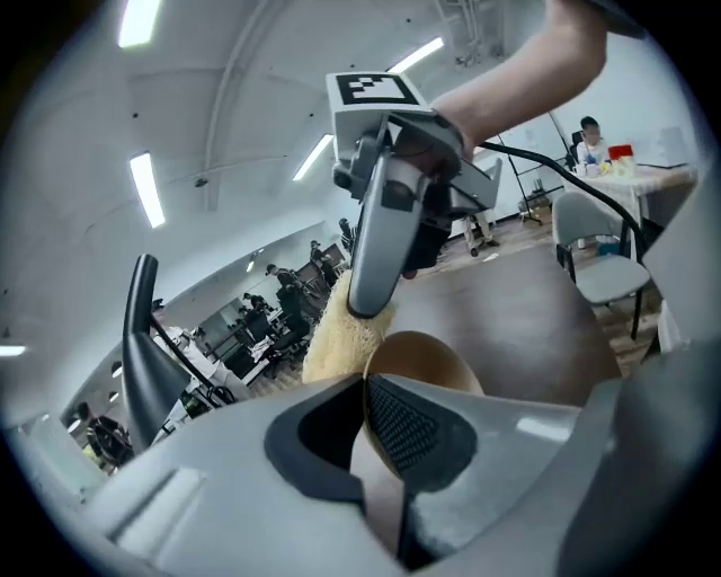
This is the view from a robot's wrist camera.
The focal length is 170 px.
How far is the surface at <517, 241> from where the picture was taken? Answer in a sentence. Looking through the camera, the surface at <517, 241> is about 1.968 metres away.
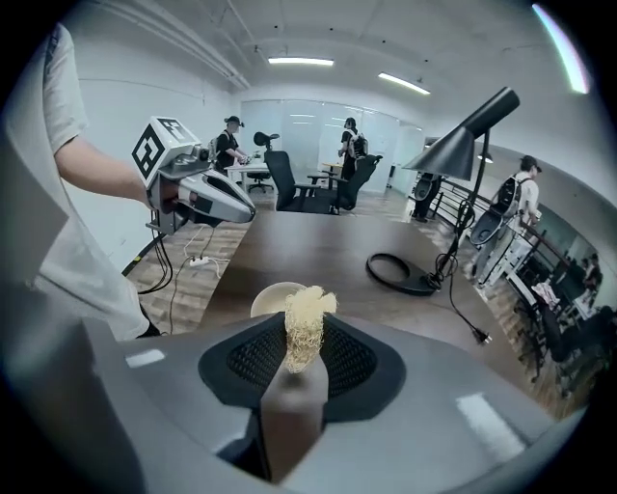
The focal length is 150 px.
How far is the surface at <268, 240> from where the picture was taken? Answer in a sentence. Looking through the camera, the surface at <268, 240> is about 0.461 metres away.
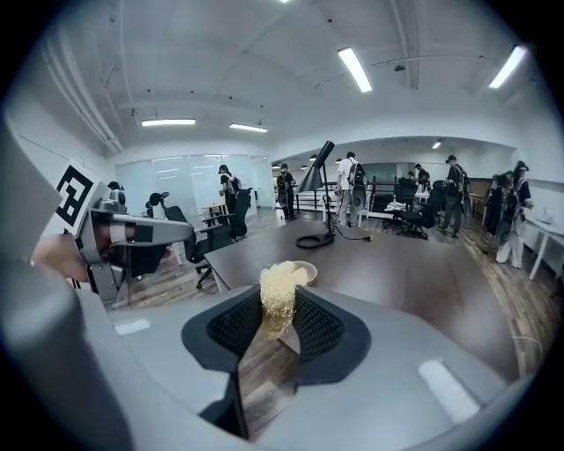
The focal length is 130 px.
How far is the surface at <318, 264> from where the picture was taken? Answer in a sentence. Looking through the camera, the surface at <318, 264> is about 0.498 metres away.
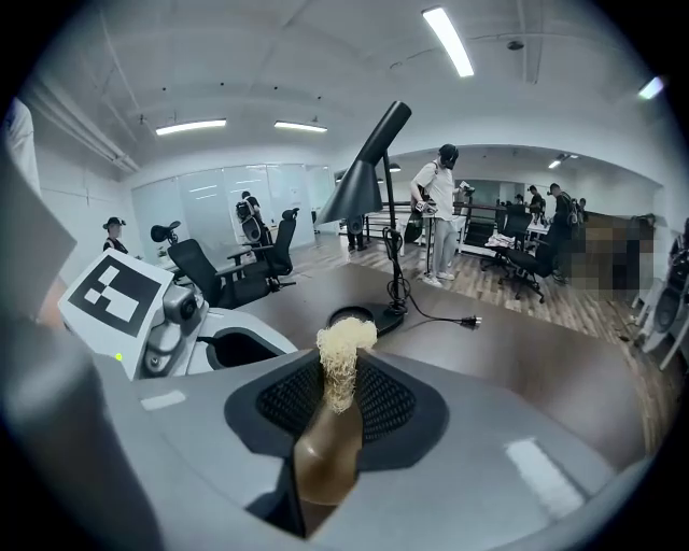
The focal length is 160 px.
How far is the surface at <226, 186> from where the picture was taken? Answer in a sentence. Looking through the camera, the surface at <226, 186> is about 3.071 metres away.
